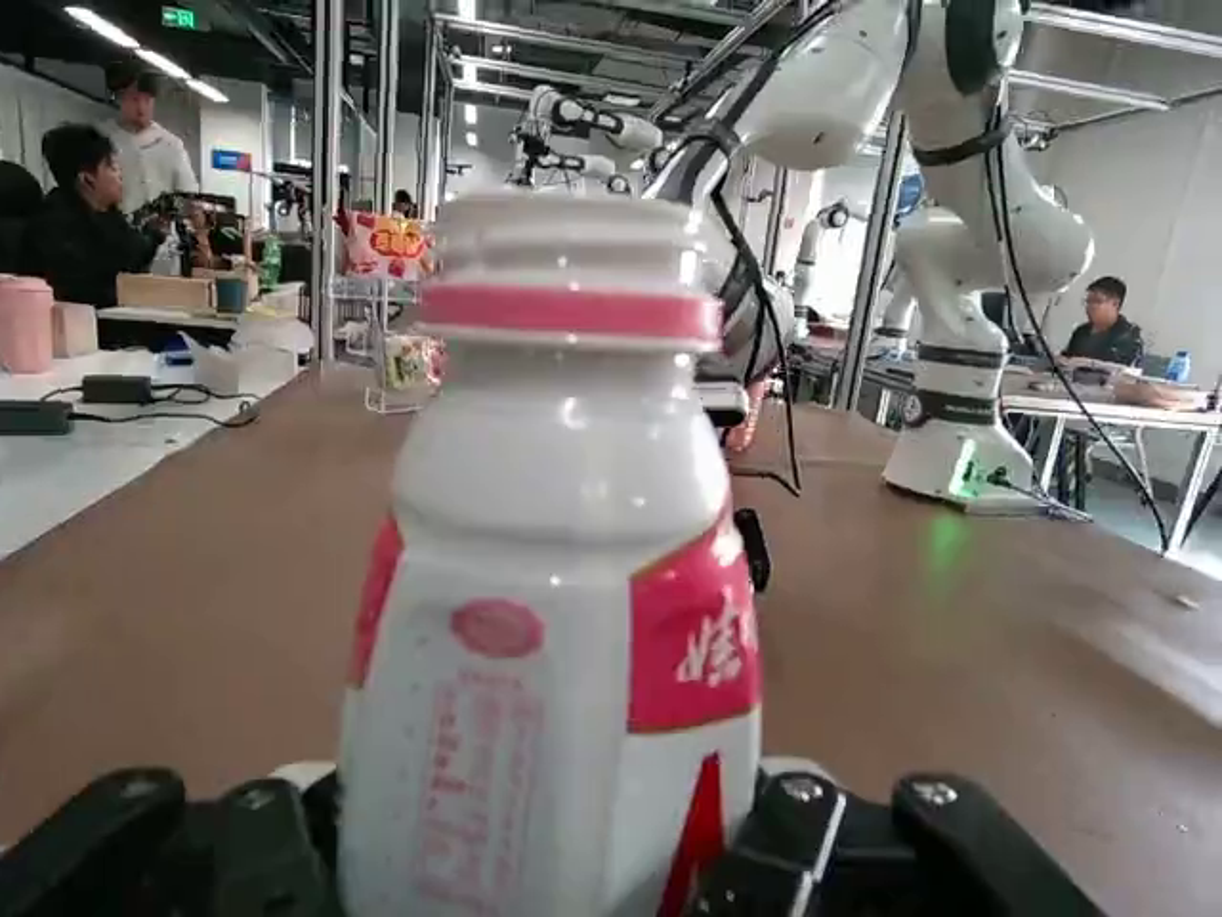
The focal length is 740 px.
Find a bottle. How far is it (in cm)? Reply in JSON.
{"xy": [548, 755], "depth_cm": 8.4}
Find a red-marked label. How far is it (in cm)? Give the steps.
Location: (694, 612)
Edge pixels: (694, 543), (694, 726)
Apparent span = 726 − 543 = 183 px
Physical span ≈ 2.3 cm
Distance from the camera = focal length × physical span / apparent span = 740 × 2.3 / 183 = 9.3 cm
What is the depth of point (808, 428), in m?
1.44
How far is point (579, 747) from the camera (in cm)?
8.5
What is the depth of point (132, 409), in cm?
104.7
